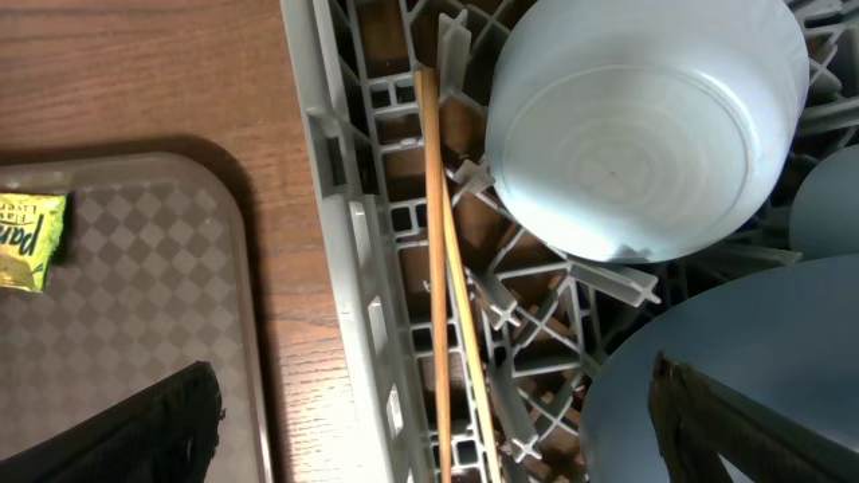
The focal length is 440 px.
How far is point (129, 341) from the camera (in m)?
0.258
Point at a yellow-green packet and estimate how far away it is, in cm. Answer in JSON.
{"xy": [31, 212], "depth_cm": 24.8}
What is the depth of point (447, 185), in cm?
23.9
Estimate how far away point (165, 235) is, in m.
0.254
